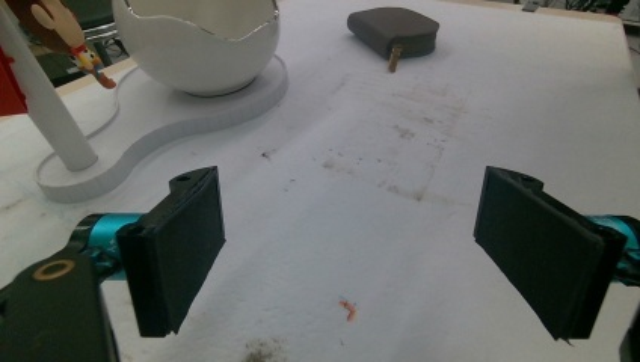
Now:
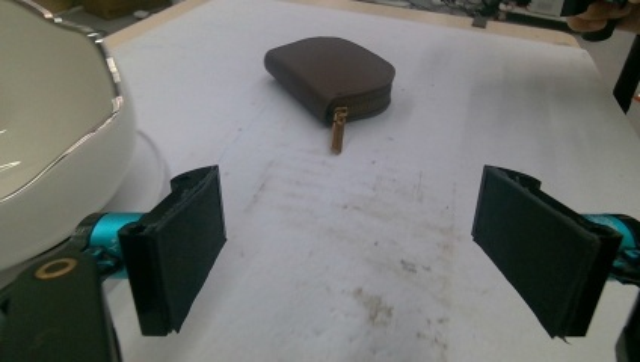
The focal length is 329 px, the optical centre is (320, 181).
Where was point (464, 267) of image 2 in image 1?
[464, 123]
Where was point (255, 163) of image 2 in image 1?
[338, 74]
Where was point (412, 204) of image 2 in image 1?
[438, 97]
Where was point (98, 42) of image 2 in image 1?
out of view
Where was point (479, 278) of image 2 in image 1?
[473, 128]
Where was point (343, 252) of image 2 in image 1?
[389, 112]
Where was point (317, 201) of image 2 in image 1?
[376, 91]
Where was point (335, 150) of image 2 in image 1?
[391, 69]
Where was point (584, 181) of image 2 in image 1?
[572, 95]
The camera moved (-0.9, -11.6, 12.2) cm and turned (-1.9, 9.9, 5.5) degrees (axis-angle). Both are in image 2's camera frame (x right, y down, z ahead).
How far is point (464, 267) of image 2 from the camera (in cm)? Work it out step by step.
Same point in image 1: (464, 123)
Lens distortion: small
Corrected for the turn = (464, 123) rotated by (1.9, -9.9, -5.5) degrees = (395, 105)
Disparity in y = 105 - 267 = -162 px
Pixels from centre = 105 - 181 = -76 px
Depth = (focal length × move down - pixels from centre × move ahead) / disparity = (329 × (-11.6) - (-76) × 12.2) / (-162) = (-3816.4 - (-927.2)) / (-162) = -2889.2 / (-162) = 17.8 cm
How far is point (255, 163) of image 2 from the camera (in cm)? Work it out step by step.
Same point in image 1: (338, 74)
Lens distortion: small
Corrected for the turn = (338, 74) rotated by (1.9, -9.9, -5.5) degrees = (270, 62)
Disparity in y = 62 - 163 = -101 px
Pixels from centre = 62 - 181 = -119 px
Depth = (focal length × move down - pixels from centre × move ahead) / disparity = (329 × (-11.6) - (-119) × 12.2) / (-101) = (-3816.4 - (-1451.8)) / (-101) = -2364.6 / (-101) = 23.4 cm
